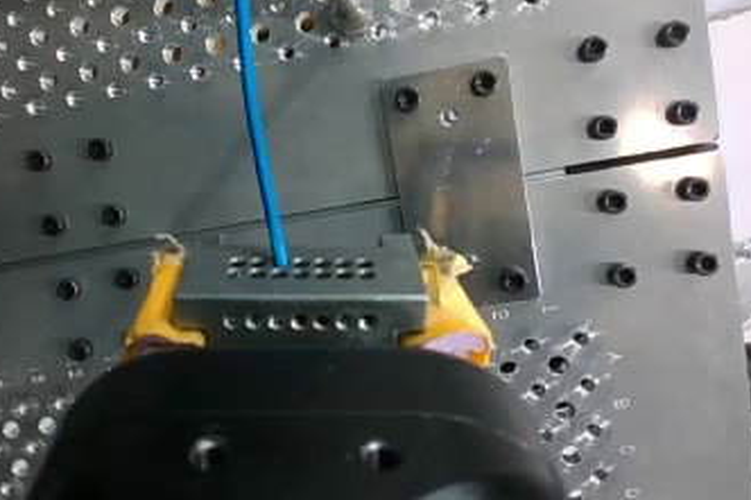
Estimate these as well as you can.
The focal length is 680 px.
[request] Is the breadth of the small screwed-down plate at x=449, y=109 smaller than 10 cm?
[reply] Yes
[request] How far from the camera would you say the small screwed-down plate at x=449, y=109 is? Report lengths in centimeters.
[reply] It's 29.5 cm away.
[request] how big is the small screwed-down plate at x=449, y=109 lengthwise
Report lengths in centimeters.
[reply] Around 10.2 cm, longest side.
